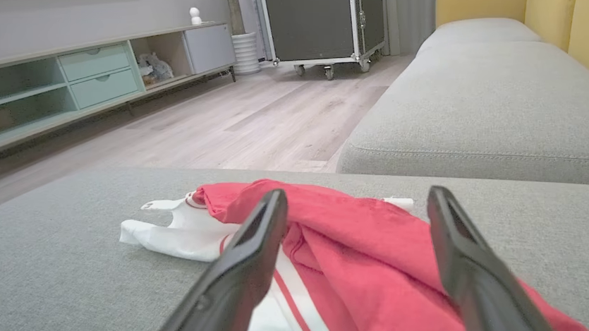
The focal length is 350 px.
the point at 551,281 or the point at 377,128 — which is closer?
the point at 551,281

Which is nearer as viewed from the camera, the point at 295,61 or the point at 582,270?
the point at 582,270

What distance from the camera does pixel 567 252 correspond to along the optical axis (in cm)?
23.5

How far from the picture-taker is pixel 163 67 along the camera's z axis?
107.03 inches

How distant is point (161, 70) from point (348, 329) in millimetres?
2817

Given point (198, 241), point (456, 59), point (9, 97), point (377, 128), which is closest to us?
point (198, 241)

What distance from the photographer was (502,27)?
173.5cm

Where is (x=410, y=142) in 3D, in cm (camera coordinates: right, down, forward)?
(19.6, -3.9, 57.1)

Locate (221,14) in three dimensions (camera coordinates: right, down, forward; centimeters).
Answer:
(-68.1, -143.1, 346.2)

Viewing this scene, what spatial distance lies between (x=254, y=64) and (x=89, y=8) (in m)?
1.37

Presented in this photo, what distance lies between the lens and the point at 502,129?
52.5cm

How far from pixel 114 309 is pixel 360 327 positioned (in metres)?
0.20

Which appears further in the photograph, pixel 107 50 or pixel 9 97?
pixel 107 50

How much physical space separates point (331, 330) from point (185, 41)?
2.76m

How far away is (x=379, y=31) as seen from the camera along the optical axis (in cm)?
304.9

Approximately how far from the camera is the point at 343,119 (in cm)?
180.4

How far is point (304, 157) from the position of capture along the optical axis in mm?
1438

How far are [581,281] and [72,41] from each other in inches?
109.93

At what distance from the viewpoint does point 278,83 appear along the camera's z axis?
284.6 centimetres

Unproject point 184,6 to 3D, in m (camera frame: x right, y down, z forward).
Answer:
(-0.907, -1.329, 3.099)

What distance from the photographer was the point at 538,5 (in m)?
1.65

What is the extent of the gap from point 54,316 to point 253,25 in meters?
3.90

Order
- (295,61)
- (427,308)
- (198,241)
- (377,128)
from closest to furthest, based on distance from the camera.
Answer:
(427,308)
(198,241)
(377,128)
(295,61)
